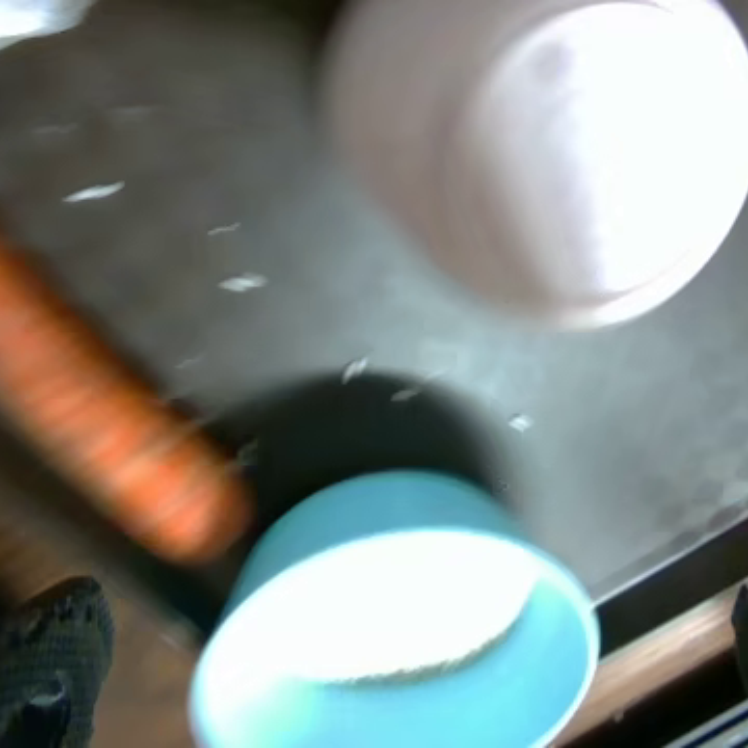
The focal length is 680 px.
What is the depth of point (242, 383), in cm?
19.6
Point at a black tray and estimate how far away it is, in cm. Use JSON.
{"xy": [688, 460], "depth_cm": 23.9}
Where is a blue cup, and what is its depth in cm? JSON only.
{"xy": [495, 703], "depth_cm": 24.0}
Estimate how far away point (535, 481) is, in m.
0.231
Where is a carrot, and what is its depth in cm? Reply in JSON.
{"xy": [94, 418], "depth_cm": 16.9}
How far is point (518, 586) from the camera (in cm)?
23.7
